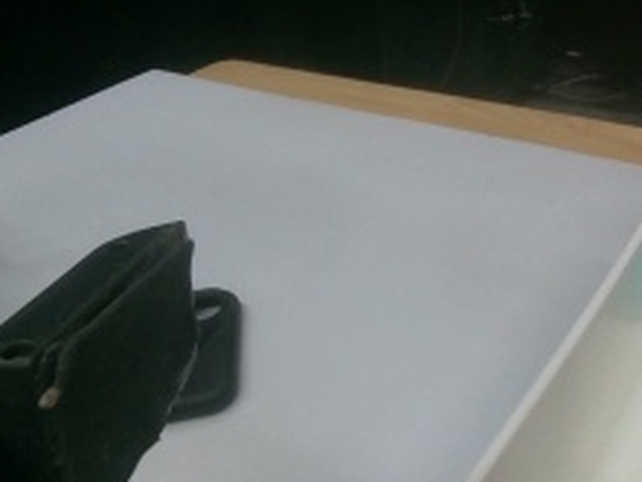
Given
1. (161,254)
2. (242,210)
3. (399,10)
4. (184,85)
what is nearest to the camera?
(161,254)

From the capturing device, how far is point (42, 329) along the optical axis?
0.070m

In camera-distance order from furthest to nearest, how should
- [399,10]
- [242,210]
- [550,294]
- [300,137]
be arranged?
[399,10], [300,137], [242,210], [550,294]

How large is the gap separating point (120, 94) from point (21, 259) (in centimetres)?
26.7

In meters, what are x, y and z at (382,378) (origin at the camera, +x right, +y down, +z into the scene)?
(0.028, 0.061, 0.282)

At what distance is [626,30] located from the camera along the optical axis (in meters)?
1.596

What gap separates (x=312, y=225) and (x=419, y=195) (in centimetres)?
7.1

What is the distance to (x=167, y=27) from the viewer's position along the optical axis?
1.462 m

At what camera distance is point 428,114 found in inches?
21.58

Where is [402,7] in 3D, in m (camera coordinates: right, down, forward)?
(0.200, -0.570, 1.508)

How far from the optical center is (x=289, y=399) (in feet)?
0.929

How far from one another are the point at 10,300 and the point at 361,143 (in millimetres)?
251

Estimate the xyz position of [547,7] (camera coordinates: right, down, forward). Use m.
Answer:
(0.733, -0.757, 1.947)

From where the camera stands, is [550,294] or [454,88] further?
[454,88]

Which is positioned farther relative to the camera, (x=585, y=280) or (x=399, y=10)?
(x=399, y=10)

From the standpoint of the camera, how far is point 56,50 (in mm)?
1260

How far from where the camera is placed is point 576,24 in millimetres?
1905

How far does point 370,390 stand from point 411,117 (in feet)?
1.075

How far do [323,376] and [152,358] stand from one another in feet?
0.699

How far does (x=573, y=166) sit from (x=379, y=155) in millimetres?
137

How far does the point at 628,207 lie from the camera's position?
1.168 feet

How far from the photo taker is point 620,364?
0.671 feet
